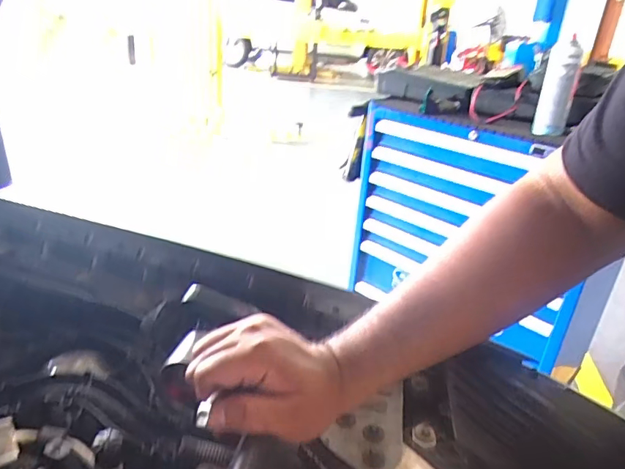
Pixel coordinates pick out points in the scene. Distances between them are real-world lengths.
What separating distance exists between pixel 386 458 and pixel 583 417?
208 mm

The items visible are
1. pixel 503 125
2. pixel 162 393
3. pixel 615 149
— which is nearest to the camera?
pixel 615 149

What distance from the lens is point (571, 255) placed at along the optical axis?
0.35 meters

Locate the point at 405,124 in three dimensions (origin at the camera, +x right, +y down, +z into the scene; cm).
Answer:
(25.0, -29.7, 127.8)

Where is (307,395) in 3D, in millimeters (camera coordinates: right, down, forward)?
(-3, 108, 316)

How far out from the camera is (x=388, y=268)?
5.145 feet

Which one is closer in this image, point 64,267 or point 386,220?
point 64,267

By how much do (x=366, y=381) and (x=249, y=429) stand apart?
9.9 cm

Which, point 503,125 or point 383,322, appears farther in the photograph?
point 503,125

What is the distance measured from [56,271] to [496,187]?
42.24 inches

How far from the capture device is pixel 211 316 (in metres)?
0.46

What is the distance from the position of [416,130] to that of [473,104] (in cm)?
15.2

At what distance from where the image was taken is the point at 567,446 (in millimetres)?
461

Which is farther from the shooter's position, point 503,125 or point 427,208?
point 427,208

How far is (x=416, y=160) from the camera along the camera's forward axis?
53.40 inches

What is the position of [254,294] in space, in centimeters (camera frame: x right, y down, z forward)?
(-6.8, 7.1, 54.9)

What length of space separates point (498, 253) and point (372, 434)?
209mm

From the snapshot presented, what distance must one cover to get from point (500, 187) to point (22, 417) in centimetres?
114.7

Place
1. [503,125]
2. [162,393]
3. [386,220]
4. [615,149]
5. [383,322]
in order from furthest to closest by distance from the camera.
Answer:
[386,220] > [503,125] > [162,393] > [383,322] > [615,149]

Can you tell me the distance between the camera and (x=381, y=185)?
4.784 feet

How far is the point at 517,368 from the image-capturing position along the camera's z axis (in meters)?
0.53

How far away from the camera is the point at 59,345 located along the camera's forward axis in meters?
0.48

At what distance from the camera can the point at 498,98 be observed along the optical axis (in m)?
1.22
